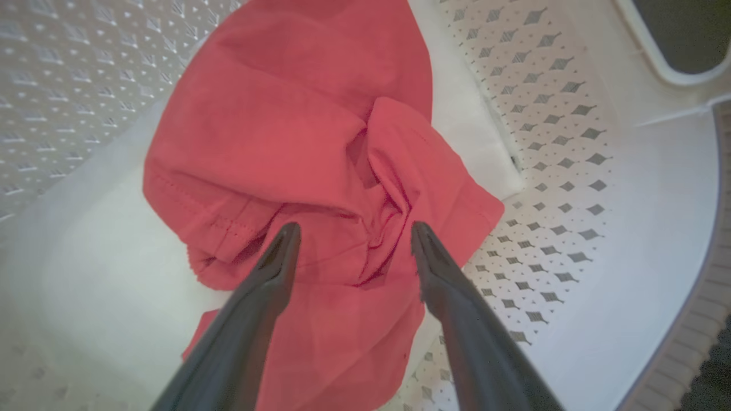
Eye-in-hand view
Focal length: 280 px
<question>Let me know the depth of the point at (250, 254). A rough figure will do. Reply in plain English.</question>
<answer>The point at (250, 254) has a depth from the camera of 12 centimeters.</answer>
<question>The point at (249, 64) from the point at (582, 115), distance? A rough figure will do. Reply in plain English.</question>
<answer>A straight line from the point at (249, 64) to the point at (582, 115) would be 16 centimeters long.</answer>
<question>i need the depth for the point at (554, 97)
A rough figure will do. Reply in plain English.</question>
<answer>The photo places the point at (554, 97) at a depth of 15 centimeters.</answer>
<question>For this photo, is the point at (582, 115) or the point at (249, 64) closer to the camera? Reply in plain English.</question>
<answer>In the depth comparison of the point at (582, 115) and the point at (249, 64), the closer one is the point at (249, 64).</answer>
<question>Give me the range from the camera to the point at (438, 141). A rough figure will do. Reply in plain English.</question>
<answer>The range from the camera to the point at (438, 141) is 15 centimeters.</answer>
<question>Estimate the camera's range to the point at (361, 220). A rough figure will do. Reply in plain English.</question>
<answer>The z-distance from the camera to the point at (361, 220) is 12 centimeters.</answer>
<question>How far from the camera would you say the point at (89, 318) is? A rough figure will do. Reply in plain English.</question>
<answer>In this image, the depth of the point at (89, 318) is roughly 13 centimeters.</answer>
